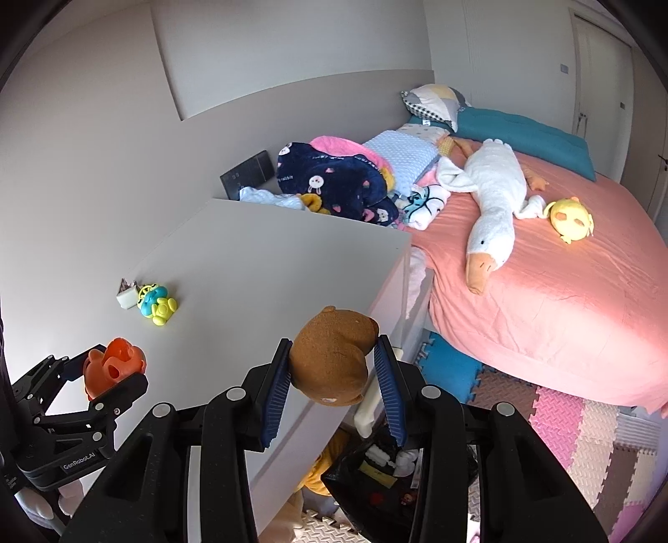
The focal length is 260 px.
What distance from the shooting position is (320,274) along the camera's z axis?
0.317 m

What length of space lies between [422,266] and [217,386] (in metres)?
0.584

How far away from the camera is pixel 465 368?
0.886 m

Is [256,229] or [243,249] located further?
[256,229]

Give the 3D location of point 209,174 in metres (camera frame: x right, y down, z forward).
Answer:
(-0.305, -0.260, 0.537)

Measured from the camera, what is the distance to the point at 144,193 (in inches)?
16.14

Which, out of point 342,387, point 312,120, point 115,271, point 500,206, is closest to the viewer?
point 342,387

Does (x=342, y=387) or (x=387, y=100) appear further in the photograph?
(x=387, y=100)

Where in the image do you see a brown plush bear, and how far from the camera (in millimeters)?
(334,359), 101 millimeters

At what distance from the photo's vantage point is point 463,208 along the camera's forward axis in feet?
2.637

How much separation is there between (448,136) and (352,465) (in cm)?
177.0

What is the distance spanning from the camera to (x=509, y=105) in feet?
5.294

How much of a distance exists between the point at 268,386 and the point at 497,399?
1.026 metres

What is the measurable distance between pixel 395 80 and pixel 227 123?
1.223m

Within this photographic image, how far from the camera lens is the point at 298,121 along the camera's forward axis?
711 mm

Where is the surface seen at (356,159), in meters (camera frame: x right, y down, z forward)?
(0.055, -0.293, 0.570)

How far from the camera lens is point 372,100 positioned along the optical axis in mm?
1037

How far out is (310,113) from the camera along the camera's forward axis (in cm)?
74.3
